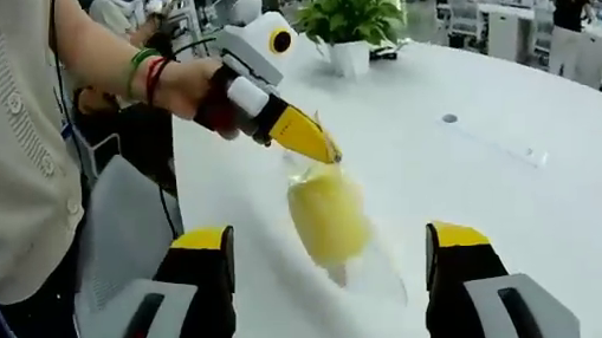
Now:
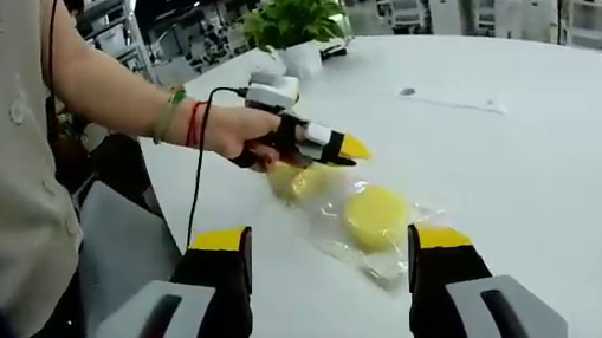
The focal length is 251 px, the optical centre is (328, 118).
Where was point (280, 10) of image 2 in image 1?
[335, 3]
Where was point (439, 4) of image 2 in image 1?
[498, 20]
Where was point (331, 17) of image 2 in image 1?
[386, 18]
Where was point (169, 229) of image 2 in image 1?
[179, 212]
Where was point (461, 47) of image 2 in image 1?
[511, 77]
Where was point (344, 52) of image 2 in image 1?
[394, 57]
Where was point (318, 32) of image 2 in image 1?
[370, 33]
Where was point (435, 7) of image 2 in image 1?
[494, 22]
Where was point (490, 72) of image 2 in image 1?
[536, 114]
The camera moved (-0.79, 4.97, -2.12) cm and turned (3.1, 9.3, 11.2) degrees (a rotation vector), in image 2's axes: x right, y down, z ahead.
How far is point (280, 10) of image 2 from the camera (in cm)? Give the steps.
In image 1: (335, 3)
Lens distortion: too large to triangulate
Estimated depth ≈ 78.5 cm
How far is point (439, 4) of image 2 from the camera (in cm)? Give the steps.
In image 1: (498, 20)
Lens distortion: too large to triangulate
Estimated depth ≈ 269.9 cm
